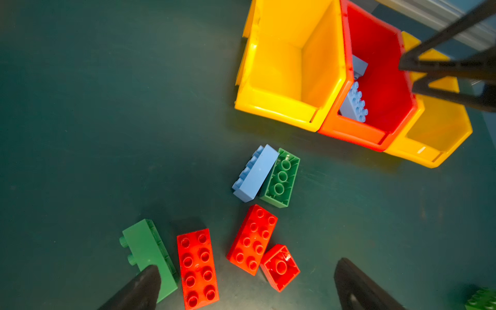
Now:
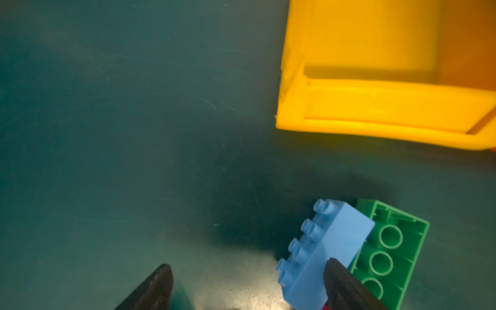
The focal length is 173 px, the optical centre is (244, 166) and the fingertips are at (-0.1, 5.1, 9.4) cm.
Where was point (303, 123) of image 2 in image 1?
[248, 107]
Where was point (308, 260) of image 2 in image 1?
[249, 171]
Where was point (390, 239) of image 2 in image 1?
[286, 166]
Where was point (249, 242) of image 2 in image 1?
[214, 175]
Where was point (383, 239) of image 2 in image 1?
[283, 166]
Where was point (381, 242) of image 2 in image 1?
[282, 167]
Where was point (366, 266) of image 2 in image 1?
[277, 178]
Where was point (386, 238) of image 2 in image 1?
[284, 166]
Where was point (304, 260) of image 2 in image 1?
[248, 171]
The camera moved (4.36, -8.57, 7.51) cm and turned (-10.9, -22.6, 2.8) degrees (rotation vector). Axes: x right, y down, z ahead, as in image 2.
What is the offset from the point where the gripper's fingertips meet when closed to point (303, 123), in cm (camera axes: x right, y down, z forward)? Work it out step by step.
Same point in image 1: (248, 107)
Lens distortion: small, but non-square pixels can throw off triangulation
Depth ≈ 10.0 cm
Right of the camera ≈ 3.4 cm
Down from the camera ≈ -2.3 cm
From the fingertips = (right, down, depth) - fingertips = (3.4, -2.3, 10.0) - (-0.1, 5.1, 9.4) = (3.5, -7.4, 0.6) cm
Between the fingers? no
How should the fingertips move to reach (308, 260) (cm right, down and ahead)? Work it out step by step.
Same point in image 1: (249, 171)
Lens distortion: small
Corrected for the turn = (249, 171) rotated by (10.9, 22.6, -2.8) degrees = (322, 134)
Disparity in y = 134 - 260 = -126 px
Pixels from centre = 134 - 166 = -32 px
Depth = (focal length * move down - pixels from centre * move ahead) / disparity = (173 * (-8.57) - (-32) * 7.51) / (-126) = (-1482.61 - (-240.32)) / (-126) = -1242.29 / (-126) = 9.9 cm
Right of the camera ≈ 3.6 cm
Down from the camera ≈ 5.0 cm
From the fingertips = (right, down, depth) - fingertips = (3.6, 5.0, 9.9) - (-0.1, 5.1, 9.4) = (3.7, -0.1, 0.5) cm
Between the fingers? maybe
